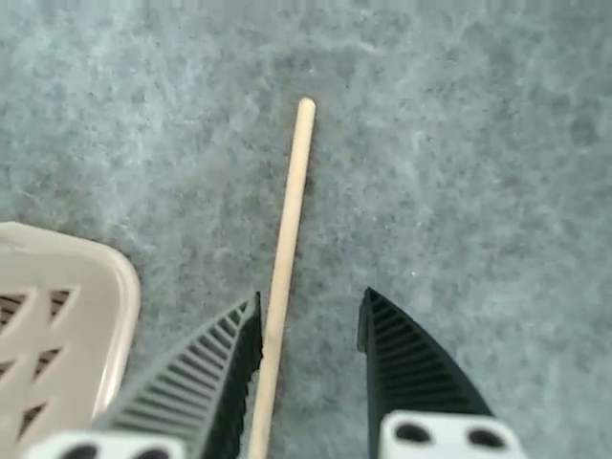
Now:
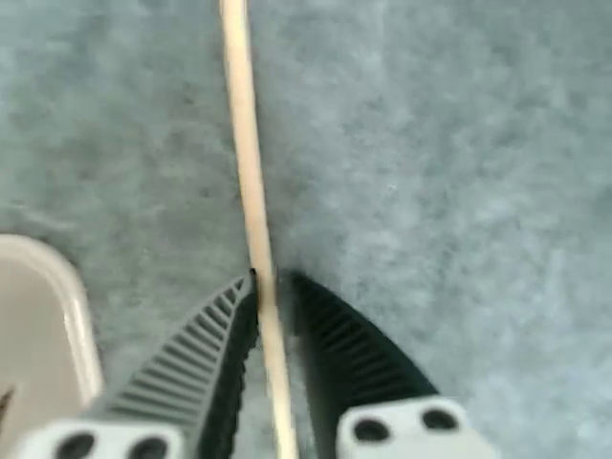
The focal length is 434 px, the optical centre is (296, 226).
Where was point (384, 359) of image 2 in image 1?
on the gripper
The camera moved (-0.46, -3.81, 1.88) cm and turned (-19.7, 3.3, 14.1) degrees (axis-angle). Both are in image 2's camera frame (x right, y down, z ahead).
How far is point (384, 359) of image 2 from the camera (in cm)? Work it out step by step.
Same point in image 1: it moves with the camera, so can't triangulate
Depth: about 8.9 cm
